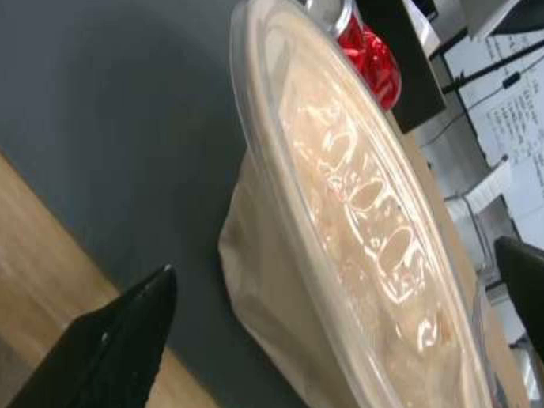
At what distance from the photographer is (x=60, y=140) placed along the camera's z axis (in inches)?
5.42

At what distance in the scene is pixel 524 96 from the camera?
2.33m

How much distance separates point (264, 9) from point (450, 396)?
18.1 cm

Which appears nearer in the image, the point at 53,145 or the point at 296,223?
the point at 296,223

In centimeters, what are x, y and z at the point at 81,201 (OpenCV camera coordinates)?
(-6.5, -0.1, 13.6)

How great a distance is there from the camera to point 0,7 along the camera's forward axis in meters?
0.14

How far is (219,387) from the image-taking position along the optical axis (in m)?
0.15

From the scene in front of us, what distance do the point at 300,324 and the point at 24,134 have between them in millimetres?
100

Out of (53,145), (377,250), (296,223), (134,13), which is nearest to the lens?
(296,223)

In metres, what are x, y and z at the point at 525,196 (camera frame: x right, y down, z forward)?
(1.792, -0.042, 2.586)

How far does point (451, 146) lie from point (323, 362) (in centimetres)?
297.7

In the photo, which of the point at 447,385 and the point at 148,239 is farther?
the point at 447,385

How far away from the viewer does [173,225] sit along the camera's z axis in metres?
0.16

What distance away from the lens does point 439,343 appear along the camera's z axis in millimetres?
223

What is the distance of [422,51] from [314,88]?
0.47 meters

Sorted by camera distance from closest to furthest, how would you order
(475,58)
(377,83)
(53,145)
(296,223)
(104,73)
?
(296,223)
(53,145)
(104,73)
(377,83)
(475,58)

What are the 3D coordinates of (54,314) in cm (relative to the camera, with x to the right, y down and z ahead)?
(-6.5, 2.5, 11.8)

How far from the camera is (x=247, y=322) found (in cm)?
16.5

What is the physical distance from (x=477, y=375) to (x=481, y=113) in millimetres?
2598

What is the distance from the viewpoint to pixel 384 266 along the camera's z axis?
0.741ft

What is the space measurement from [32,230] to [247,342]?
91 mm

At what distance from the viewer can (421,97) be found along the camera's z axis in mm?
608
